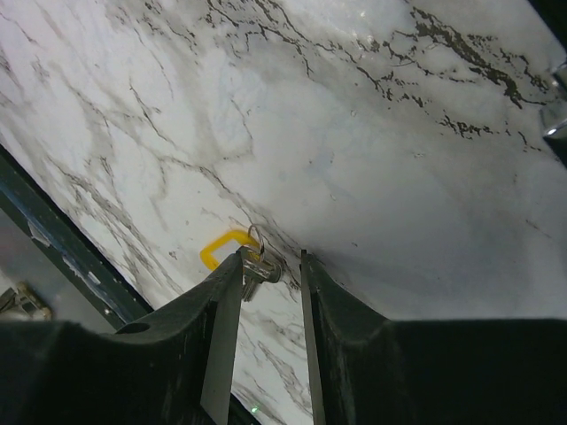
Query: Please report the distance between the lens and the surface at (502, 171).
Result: 9.1 cm
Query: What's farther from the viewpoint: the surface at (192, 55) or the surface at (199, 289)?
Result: the surface at (192, 55)
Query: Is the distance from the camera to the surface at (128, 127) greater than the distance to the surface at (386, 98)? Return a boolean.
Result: true
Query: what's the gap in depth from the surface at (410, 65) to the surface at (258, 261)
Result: 8.0 cm
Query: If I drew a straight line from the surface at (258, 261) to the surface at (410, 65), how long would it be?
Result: 11.1 cm
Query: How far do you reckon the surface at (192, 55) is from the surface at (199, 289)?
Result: 8.6 cm
